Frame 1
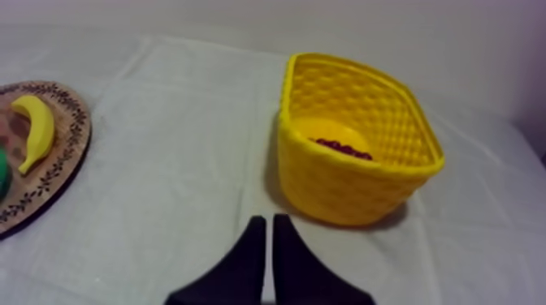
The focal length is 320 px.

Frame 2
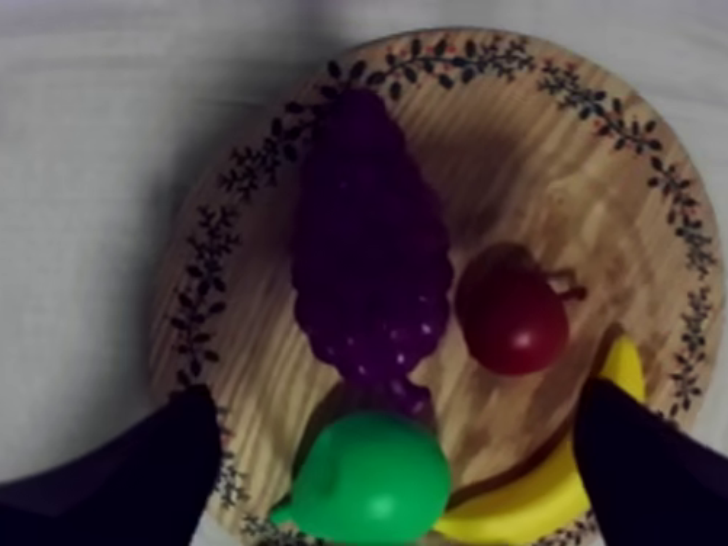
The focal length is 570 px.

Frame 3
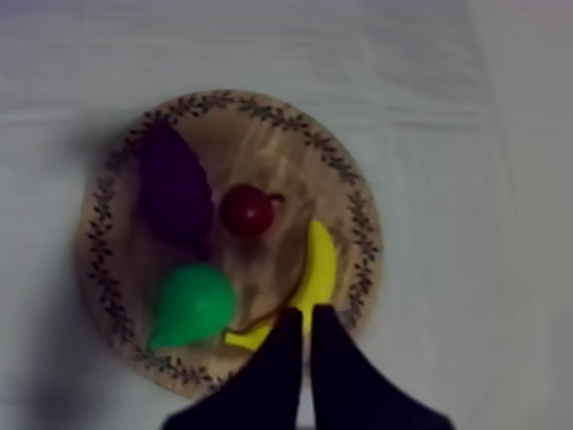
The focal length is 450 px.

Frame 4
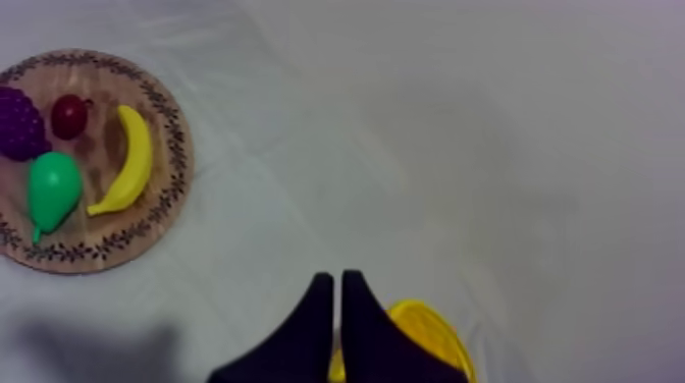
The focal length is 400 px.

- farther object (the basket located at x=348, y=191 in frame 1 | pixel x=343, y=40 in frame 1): Pixel x=343, y=40 in frame 1.
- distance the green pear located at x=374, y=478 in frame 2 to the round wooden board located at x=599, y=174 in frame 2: 7 inches.
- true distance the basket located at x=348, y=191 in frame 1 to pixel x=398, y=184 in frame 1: 2 inches.
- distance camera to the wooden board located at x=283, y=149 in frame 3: 18 inches.
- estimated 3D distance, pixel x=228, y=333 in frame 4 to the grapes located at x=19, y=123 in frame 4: 13 inches.
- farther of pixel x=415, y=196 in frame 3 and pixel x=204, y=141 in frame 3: Pixel x=415, y=196 in frame 3.
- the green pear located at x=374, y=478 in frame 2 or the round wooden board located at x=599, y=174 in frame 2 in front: The green pear.
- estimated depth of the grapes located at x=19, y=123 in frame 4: 12 inches.
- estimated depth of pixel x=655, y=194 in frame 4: 19 inches.
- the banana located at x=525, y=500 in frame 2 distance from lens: 10 inches.
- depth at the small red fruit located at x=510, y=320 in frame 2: 9 inches.
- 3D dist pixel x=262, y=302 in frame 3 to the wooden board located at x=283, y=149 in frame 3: 6 inches.
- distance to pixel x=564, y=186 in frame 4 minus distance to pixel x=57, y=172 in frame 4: 10 inches.
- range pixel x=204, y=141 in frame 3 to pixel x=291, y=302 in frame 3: 7 inches.
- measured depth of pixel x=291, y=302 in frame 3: 17 inches.
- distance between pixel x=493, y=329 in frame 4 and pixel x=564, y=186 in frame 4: 11 inches.
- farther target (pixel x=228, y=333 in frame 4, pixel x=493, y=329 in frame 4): Pixel x=493, y=329 in frame 4.
